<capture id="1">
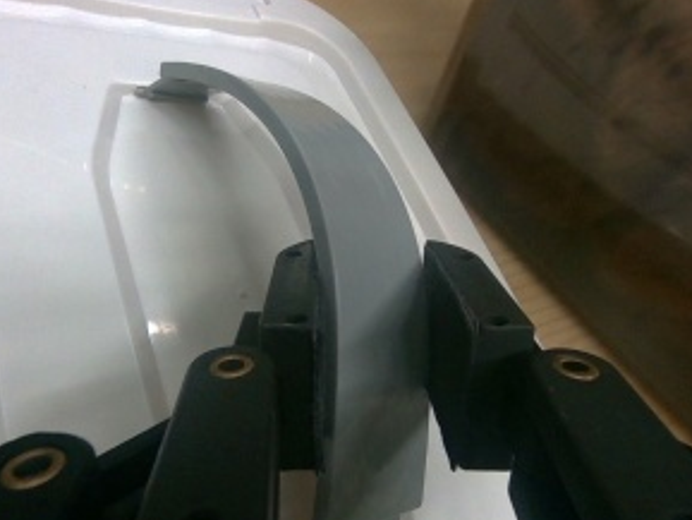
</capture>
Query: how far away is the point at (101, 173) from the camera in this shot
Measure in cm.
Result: ~18.1 centimetres.
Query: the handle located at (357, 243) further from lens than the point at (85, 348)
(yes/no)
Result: No.
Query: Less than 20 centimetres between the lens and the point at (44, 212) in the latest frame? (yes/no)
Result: Yes.
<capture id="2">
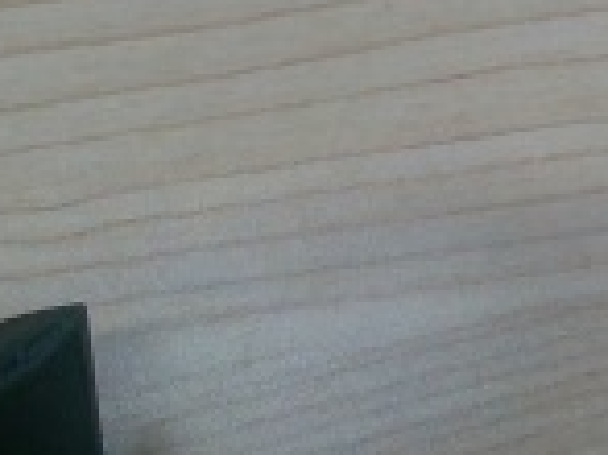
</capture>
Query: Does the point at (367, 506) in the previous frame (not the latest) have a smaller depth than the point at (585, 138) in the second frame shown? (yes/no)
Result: Yes.
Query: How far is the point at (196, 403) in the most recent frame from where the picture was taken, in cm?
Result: ~10.9 centimetres.
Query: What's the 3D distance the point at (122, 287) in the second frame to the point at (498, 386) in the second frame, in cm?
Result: ~4.9 centimetres.
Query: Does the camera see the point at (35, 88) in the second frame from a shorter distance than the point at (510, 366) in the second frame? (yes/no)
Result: No.
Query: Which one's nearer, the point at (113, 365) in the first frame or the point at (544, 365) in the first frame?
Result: The point at (544, 365) in the first frame.
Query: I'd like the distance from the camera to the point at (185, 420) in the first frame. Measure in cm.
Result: ~6.2 centimetres.
